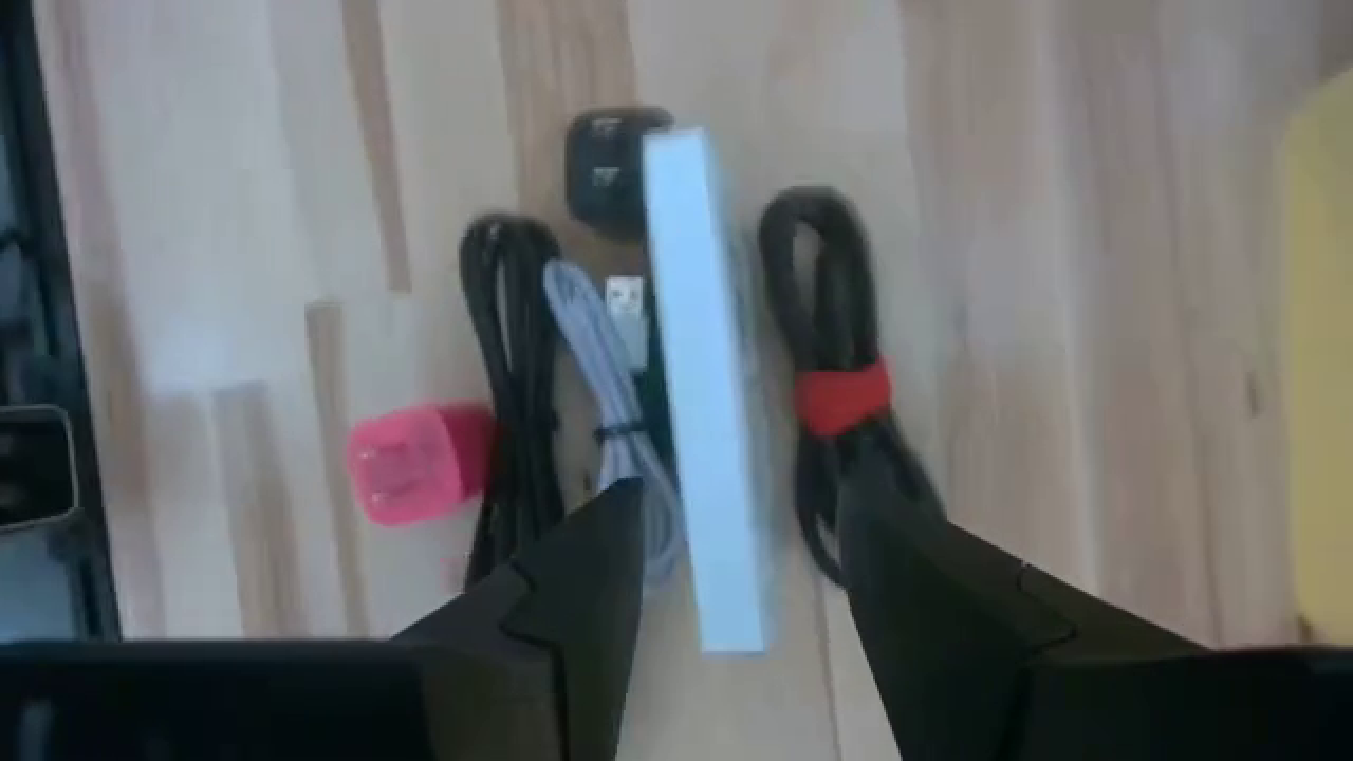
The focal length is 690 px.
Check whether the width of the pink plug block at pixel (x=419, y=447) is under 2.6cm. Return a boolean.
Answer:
false
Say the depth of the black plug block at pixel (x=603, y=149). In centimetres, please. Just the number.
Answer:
19.9
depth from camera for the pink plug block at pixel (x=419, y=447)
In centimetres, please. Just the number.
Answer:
21.1
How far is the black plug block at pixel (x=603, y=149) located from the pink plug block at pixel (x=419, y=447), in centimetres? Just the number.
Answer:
10.5
